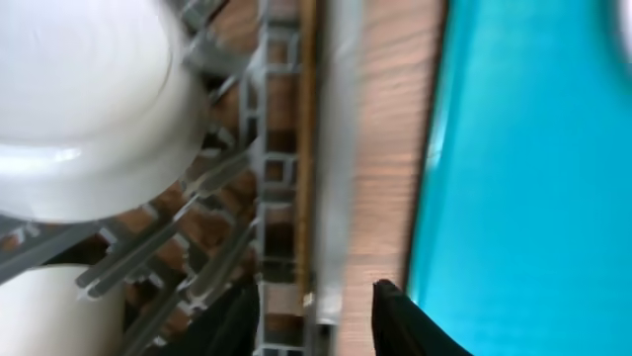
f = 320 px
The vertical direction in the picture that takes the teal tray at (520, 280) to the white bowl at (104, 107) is up.
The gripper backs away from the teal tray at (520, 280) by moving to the left.
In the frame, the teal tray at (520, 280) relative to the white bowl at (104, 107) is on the right.
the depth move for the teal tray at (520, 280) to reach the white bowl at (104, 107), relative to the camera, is closer
